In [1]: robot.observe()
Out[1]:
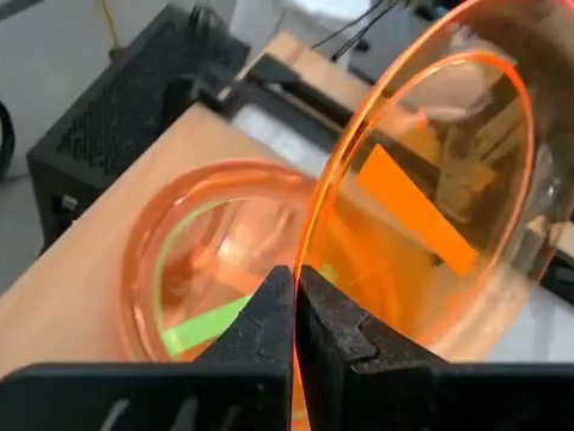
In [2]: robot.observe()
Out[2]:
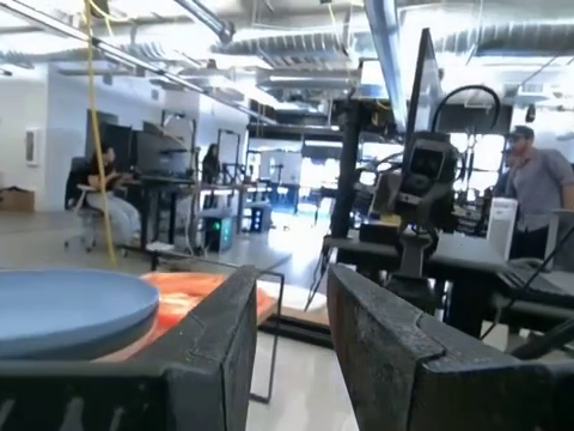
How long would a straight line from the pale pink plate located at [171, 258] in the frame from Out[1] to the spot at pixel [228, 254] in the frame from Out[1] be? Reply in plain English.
The pale pink plate located at [171, 258] in the frame from Out[1] and the spot at pixel [228, 254] in the frame from Out[1] are 0.032 metres apart.
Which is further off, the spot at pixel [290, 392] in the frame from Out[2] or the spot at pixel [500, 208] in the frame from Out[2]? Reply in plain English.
Between the spot at pixel [290, 392] in the frame from Out[2] and the spot at pixel [500, 208] in the frame from Out[2], the greater distance from the camera belongs to the spot at pixel [500, 208] in the frame from Out[2].
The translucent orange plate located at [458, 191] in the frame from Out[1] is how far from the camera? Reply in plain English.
The estimated depth of the translucent orange plate located at [458, 191] in the frame from Out[1] from the camera is 0.171 metres.
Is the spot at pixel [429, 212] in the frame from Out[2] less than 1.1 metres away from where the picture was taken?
yes
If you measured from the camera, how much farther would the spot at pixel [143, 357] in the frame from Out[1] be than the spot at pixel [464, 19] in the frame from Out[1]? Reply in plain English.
The spot at pixel [143, 357] in the frame from Out[1] is farther from the camera than the spot at pixel [464, 19] in the frame from Out[1] by 0.035 metres.
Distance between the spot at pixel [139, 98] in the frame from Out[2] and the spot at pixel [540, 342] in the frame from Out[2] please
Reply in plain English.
Between the spot at pixel [139, 98] in the frame from Out[2] and the spot at pixel [540, 342] in the frame from Out[2], the distance is 5.329 metres.
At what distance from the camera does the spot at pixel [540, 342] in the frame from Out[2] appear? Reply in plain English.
The spot at pixel [540, 342] in the frame from Out[2] sits 0.648 metres from the camera.
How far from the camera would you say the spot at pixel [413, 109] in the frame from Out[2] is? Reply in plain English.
The image puts the spot at pixel [413, 109] in the frame from Out[2] at a depth of 0.951 metres.
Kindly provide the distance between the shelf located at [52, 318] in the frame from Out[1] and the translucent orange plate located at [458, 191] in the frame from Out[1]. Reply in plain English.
The Euclidean distance from the shelf located at [52, 318] in the frame from Out[1] to the translucent orange plate located at [458, 191] in the frame from Out[1] measures 0.184 metres.
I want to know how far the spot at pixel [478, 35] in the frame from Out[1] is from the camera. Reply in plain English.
Along the camera's viewing axis, the spot at pixel [478, 35] in the frame from Out[1] is 0.143 metres out.
